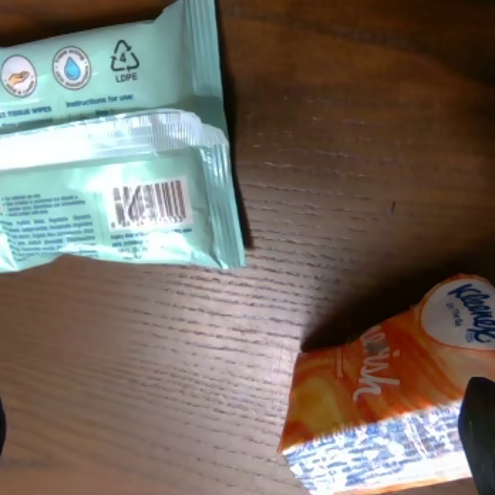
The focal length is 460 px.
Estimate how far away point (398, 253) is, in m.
0.153
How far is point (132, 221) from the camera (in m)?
0.155
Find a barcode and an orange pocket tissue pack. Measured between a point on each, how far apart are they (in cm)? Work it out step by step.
Barcode: at (147, 205), depth ≈ 15.3 cm
Orange pocket tissue pack: at (371, 443), depth ≈ 11.9 cm
Gap across the image ≈ 9.1 cm
Depth gap = 15.3 − 11.9 = 3.4 cm
Distance = √(gap across the image² + depth gap²) = √(9.1² + 3.4²) = 9.7 cm
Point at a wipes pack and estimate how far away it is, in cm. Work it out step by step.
Pixel: (108, 187)
Edges: (67, 125), (74, 254)
Span in the image = √((74 − 67)² + (254 − 125)²) = 129 px
Physical span ≈ 4.4 cm
Depth = focal length × physical span ÷ span in the image = 460 × 4.4 ÷ 129 = 15.7 cm
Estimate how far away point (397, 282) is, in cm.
15.6
